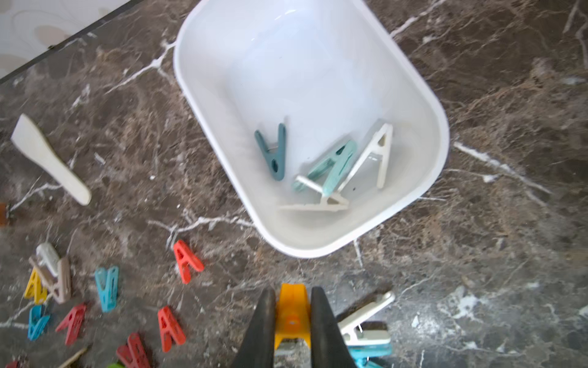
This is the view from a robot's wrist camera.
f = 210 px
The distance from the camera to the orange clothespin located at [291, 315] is 96 mm.
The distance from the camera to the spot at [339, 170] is 206 mm.
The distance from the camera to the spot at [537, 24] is 186 mm.
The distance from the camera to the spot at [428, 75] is 206 mm.
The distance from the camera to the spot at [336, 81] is 227 mm.
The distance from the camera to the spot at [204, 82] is 224 mm.
